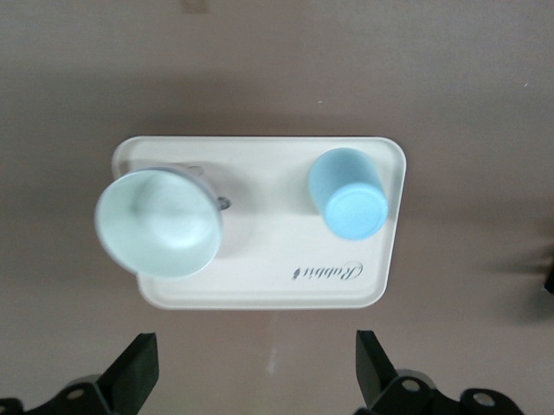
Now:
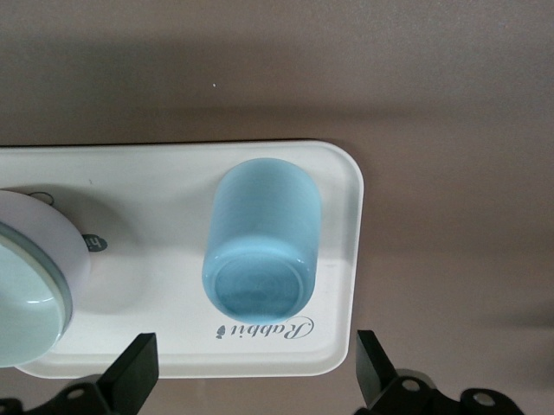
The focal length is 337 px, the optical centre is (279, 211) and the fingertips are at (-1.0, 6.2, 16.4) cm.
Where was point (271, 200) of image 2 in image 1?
[356, 168]
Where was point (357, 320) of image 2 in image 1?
[392, 266]
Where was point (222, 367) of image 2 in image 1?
[293, 301]
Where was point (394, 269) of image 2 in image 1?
[420, 228]
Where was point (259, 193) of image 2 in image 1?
[348, 164]
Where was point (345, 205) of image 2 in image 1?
[392, 180]
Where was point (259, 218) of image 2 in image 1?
[357, 175]
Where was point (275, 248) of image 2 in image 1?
[371, 190]
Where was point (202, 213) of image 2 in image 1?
[300, 183]
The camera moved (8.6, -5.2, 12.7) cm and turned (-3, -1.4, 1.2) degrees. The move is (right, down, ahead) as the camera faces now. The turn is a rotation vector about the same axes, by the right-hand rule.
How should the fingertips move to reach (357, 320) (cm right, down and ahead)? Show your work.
Match in image 1: (392, 266)
Lens distortion: small
With the camera's turn undone = (392, 266) rotated by (3, 1.4, -1.2) degrees = (401, 246)
Parallax in y = 246 − 320 = -74 px
Pixels from centre = 246 − 211 = 35 px
Depth = (focal length × move down − pixels from centre × move ahead) / parallax = (337 × (-5.2) − 35 × 12.7) / (-74) = (-1752.4 − 444.5) / (-74) = -2196.9 / (-74) = 29.7 cm
Right of the camera = (x − centre x) × depth / focal length = (357 − 279) × 29.7 / 337 = 6.9 cm
Down from the camera = (y − centre y) × depth / focal length = (320 − 211) × 29.7 / 337 = 9.6 cm
Offset = (right, down, depth) − fingertips = (6.9, 9.6, 29.7) − (-1.0, 6.2, 16.4) = (7.9, 3.4, 13.3) cm
Between the fingers? no
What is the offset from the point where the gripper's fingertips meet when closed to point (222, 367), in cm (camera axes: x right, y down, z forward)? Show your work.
Match in image 1: (293, 301)
Lens distortion: small
With the camera's turn undone = (293, 301) rotated by (3, 1.4, -1.2) degrees = (303, 282)
Parallax in y = 282 − 367 = -85 px
Pixels from centre = 282 − 211 = 71 px
Depth = (focal length × move down − pixels from centre × move ahead) / parallax = (337 × (-5.2) − 71 × 12.7) / (-85) = (-1752.4 − 901.7) / (-85) = -2654.1 / (-85) = 31.2 cm
Right of the camera ≈ -5.4 cm
Down from the camera ≈ 14.6 cm
Offset = (right, down, depth) − fingertips = (-5.4, 14.6, 31.2) − (-1.0, 6.2, 16.4) = (-4.4, 8.4, 14.8) cm
Between the fingers? no
